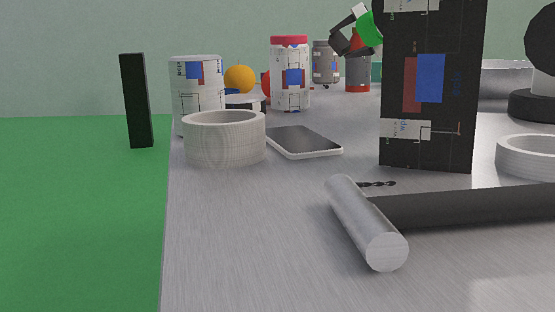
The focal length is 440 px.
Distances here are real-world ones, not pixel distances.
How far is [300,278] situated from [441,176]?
225 mm

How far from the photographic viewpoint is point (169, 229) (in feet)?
1.090

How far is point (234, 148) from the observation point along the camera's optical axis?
1.539 ft

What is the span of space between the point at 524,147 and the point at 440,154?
112mm

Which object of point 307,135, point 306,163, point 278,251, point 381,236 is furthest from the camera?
point 307,135

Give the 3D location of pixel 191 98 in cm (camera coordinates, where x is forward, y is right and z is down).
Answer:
(58.6, -11.4, -7.7)

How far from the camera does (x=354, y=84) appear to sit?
3.194ft

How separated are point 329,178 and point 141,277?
125.6cm

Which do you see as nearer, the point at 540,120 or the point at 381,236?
the point at 381,236

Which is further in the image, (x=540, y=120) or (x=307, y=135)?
(x=540, y=120)

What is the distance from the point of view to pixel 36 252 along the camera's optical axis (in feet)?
5.378

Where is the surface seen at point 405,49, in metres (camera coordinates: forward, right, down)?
(0.423, 0.123, -0.102)

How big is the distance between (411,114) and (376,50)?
0.313 metres

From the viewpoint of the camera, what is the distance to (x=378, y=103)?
83.2cm

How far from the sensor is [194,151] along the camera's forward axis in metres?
0.477

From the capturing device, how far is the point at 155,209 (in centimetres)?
200.5

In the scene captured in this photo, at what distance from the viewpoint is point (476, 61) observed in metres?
0.402

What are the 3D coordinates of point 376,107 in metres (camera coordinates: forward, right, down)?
(0.794, 0.178, -0.087)

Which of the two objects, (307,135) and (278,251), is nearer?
(278,251)

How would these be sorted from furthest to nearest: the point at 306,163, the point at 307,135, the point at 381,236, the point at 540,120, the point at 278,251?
1. the point at 540,120
2. the point at 307,135
3. the point at 306,163
4. the point at 278,251
5. the point at 381,236

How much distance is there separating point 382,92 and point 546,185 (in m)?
0.172

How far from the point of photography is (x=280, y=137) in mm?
565

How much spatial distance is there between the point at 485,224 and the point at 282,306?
0.578 ft
